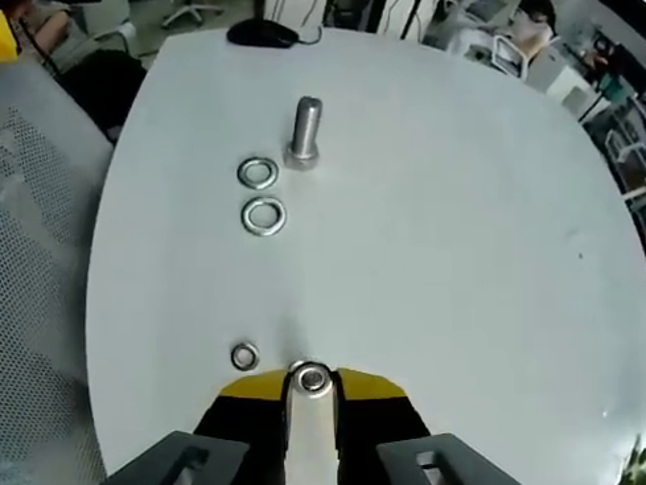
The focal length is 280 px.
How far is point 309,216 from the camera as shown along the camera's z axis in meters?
0.224

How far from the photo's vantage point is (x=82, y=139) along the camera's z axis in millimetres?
184

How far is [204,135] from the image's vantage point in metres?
0.244

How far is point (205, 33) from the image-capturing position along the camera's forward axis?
34.4cm

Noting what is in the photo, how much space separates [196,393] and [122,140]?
26.1 cm

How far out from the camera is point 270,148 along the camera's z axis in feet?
0.814

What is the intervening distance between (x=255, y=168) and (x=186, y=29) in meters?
2.691

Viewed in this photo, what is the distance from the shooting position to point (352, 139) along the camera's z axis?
0.272 meters

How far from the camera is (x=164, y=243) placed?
7.56 inches

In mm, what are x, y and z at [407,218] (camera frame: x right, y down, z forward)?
(76, -21, 241)

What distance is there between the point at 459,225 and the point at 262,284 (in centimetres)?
19.2

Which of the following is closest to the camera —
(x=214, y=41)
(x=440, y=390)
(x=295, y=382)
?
(x=295, y=382)

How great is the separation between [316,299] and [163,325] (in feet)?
0.373

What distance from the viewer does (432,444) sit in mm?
53

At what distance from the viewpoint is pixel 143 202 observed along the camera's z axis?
202 millimetres

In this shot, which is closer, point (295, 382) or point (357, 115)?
point (295, 382)

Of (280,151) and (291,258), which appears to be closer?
(291,258)

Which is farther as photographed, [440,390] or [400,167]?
[400,167]

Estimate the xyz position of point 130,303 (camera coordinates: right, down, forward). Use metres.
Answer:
(-0.143, 0.046, 0.167)

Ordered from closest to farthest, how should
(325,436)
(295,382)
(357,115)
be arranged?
1. (295,382)
2. (325,436)
3. (357,115)

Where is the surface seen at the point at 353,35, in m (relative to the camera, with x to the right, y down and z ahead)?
(0.063, -0.380, 0.403)

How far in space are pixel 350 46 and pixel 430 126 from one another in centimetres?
20.7

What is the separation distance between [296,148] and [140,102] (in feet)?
0.728
